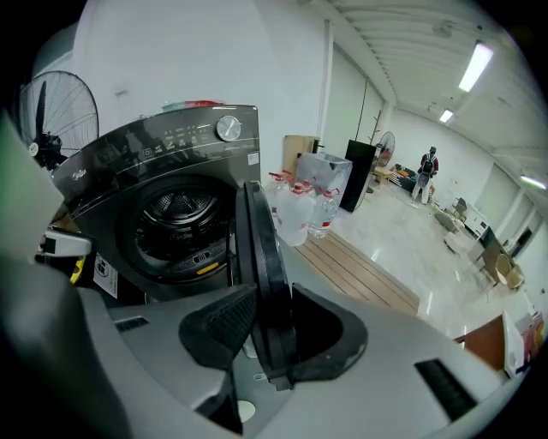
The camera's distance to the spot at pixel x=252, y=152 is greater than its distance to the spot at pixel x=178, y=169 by 10.3cm.
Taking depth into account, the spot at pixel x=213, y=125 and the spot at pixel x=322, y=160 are 117.9cm apart.
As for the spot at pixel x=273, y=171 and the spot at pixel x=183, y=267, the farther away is the spot at pixel x=273, y=171.
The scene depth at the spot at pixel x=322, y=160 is 118.1cm.
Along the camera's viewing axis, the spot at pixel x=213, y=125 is 25.2cm out.
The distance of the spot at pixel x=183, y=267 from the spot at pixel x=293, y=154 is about 142.3cm.
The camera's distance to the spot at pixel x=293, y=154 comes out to 135.6cm.
